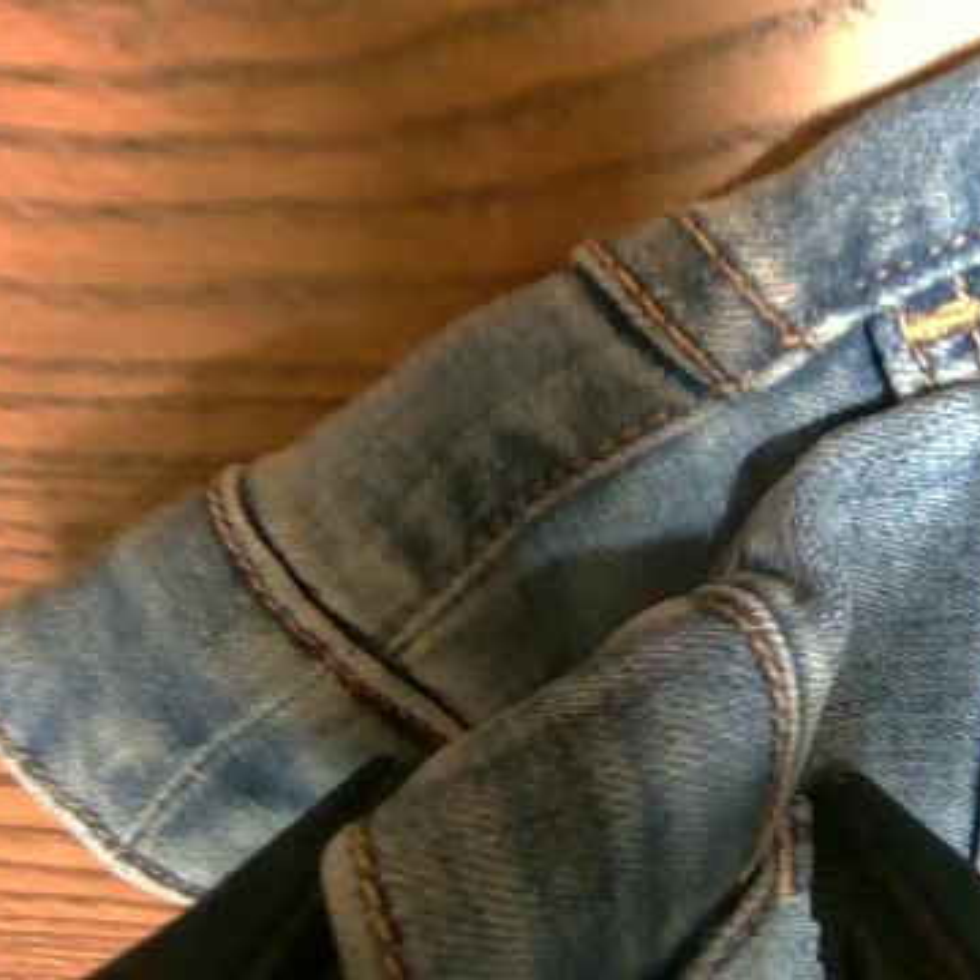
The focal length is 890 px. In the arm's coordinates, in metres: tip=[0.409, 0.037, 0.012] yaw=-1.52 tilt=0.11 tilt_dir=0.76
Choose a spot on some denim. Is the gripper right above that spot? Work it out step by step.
Denim: at (951, 477)
Spot straight below the gripper: (615, 805)
Offset right in the picture: about 0.034 m
Offset up in the picture: about 0.034 m
Picture right, in the arm's axes = (cos(yaw), sin(yaw)) = (cos(-1.52), sin(-1.52)) = (0.051, -0.999)
Picture up, in the arm's axes = (-sin(yaw), cos(yaw)) = (0.999, 0.051)
Move = offset right * picture right + offset up * picture up = 0.034 * (0.051, -0.999) + 0.034 * (0.999, 0.051) = (0.036, -0.032) m
Goal = tip + move = (0.409, 0.037) + (0.036, -0.032) = (0.445, 0.005) m
Distance to move = sqrt(0.036^2 + (-0.032)^2) = 0.048 m
Lined up (within 0.02 m)? 0.048 >= 0.02, so no
